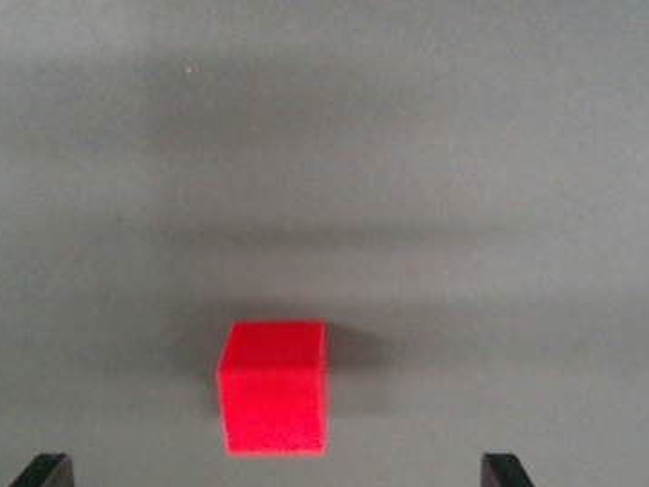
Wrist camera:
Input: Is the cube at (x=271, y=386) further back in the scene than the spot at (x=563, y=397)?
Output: no
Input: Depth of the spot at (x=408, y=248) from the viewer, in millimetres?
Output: 257 millimetres
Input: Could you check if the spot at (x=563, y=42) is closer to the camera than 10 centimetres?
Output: no
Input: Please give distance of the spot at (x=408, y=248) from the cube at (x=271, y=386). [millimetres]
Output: 70 millimetres
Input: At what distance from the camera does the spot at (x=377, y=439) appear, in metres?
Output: 0.288 metres
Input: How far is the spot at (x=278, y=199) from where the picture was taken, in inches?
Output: 9.9 inches
